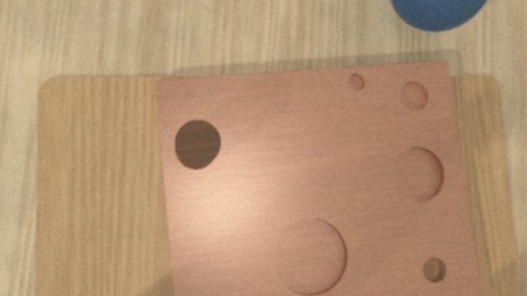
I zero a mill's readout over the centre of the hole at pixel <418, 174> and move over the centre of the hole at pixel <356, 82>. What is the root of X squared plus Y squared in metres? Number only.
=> 0.078
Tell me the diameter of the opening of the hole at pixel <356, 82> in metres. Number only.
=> 0.012
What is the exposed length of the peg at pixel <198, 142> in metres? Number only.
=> 0.035
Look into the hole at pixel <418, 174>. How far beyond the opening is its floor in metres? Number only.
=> 0.005
